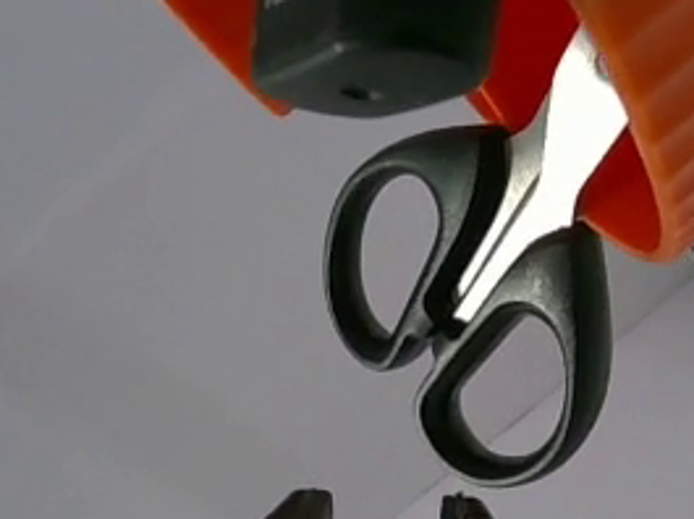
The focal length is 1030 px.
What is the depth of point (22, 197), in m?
0.51
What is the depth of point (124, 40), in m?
0.48
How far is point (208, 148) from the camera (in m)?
0.53
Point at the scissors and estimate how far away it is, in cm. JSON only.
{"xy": [511, 255], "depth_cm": 16.6}
